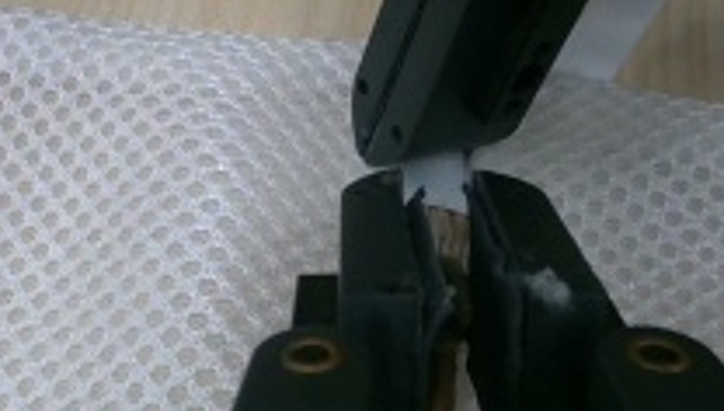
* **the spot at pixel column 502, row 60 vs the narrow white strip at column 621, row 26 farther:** The narrow white strip at column 621, row 26
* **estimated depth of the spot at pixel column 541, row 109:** 13 centimeters
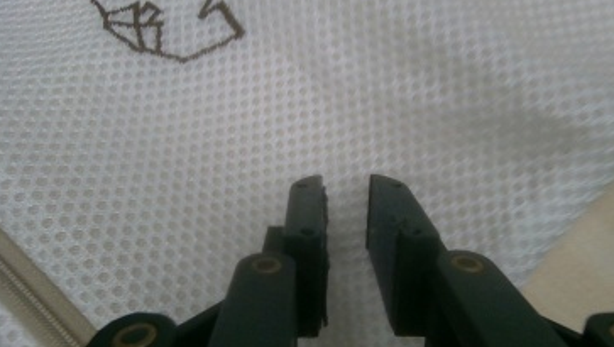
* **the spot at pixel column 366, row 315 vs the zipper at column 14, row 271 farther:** The zipper at column 14, row 271
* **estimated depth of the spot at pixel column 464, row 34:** 11 centimeters
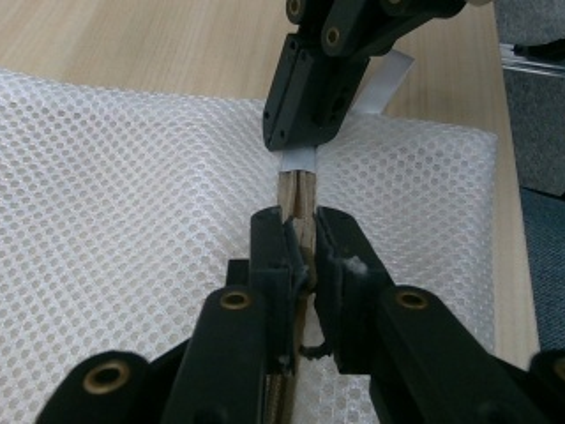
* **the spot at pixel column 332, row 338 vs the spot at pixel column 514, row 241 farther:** The spot at pixel column 514, row 241
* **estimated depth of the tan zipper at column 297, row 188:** 13 centimeters
